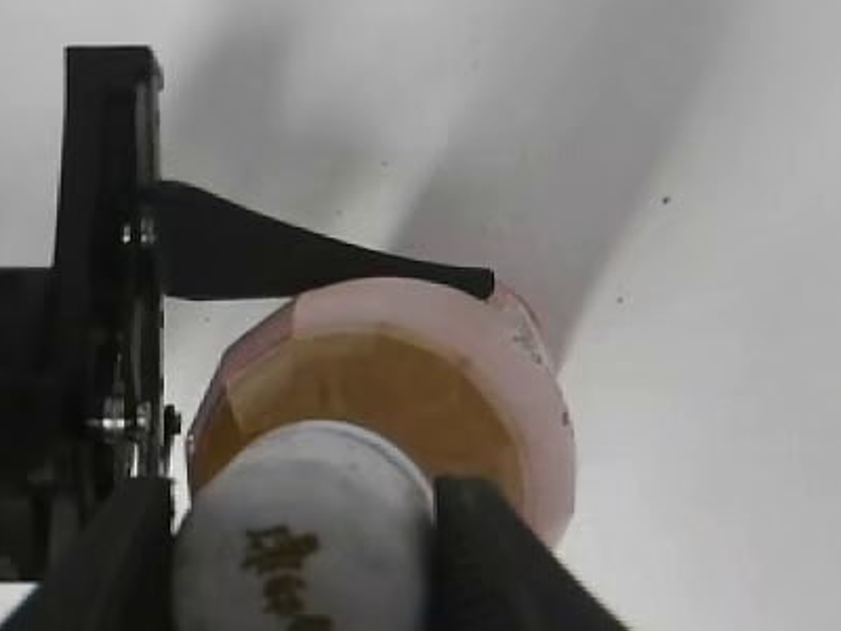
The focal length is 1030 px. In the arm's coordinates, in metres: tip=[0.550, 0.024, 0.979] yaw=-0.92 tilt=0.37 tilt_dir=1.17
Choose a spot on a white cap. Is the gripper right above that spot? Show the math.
White cap: pixel (303, 573)
Spot straight below the gripper: (308, 556)
Error right in the image: about 0.002 m
Error up in the image: about 0.004 m
Image right, in the arm's axes = (cos(yaw), sin(yaw)) = (cos(-0.92), sin(-0.92)) = (0.606, -0.796)
Image up, in the arm's axes = (-sin(yaw), cos(yaw)) = (0.796, 0.606)
Move = error right * image right + error up * image up = 0.002 * (0.606, -0.796) + 0.004 * (0.796, 0.606) = (0.004, 0.001) m
Goal = tip + move = (0.550, 0.024) + (0.004, 0.001) = (0.554, 0.025) m
Length of the move = sqrt(0.004^2 + 0.001^2) = 0.004 m
Lined up (within 0.02 m)? 0.004 < 0.02, so yes
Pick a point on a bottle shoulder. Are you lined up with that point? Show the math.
Bottle shoulder: pixel (480, 392)
Spot straight below the gripper: (308, 556)
Error right in the image: about 0.019 m
Error up in the image: about 0.015 m
Image right, in the arm's axes = (cos(yaw), sin(yaw)) = (cos(-0.92), sin(-0.92)) = (0.606, -0.796)
Image up, in the arm's axes = (-sin(yaw), cos(yaw)) = (0.796, 0.606)
Move = error right * image right + error up * image up = 0.019 * (0.606, -0.796) + 0.015 * (0.796, 0.606) = (0.023, -0.006) m
Goal = tip + move = (0.550, 0.024) + (0.023, -0.006) = (0.573, 0.018) m
Length of the move = sqrt(0.023^2 + (-0.006)^2) = 0.024 m
Lined up (within 0.02 m)? 0.024 >= 0.02, so no
